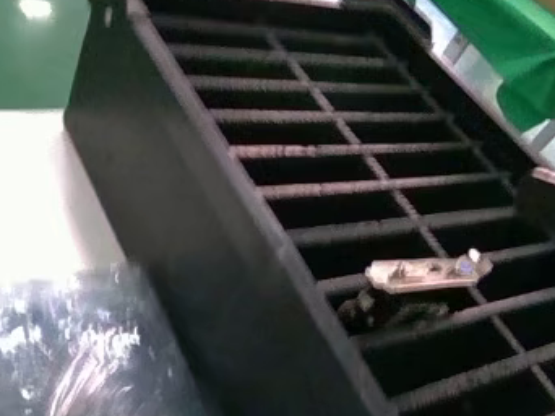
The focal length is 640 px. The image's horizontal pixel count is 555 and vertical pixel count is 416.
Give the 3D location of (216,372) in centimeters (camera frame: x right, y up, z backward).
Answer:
(-3.9, -10.4, -39.5)

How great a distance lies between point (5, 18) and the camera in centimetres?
211.1

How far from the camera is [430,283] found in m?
0.38

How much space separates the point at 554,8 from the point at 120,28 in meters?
1.47

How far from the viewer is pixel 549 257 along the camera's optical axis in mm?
513

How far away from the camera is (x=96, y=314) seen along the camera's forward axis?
0.40 m

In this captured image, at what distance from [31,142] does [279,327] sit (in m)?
0.31

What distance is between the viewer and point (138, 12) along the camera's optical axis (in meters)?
0.45

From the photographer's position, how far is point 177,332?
42.9cm

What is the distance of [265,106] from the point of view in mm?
528

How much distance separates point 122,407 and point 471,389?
20.4 centimetres

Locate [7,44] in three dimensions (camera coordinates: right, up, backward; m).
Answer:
(-0.875, 0.530, -2.012)

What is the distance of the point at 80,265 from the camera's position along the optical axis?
0.46 metres

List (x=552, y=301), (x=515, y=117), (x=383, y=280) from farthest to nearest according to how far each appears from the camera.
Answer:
(x=515, y=117)
(x=552, y=301)
(x=383, y=280)

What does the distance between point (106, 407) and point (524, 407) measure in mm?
256

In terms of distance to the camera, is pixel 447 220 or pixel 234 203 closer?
pixel 234 203

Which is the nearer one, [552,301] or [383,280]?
[383,280]

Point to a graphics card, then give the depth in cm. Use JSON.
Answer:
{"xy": [427, 273], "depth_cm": 38.2}
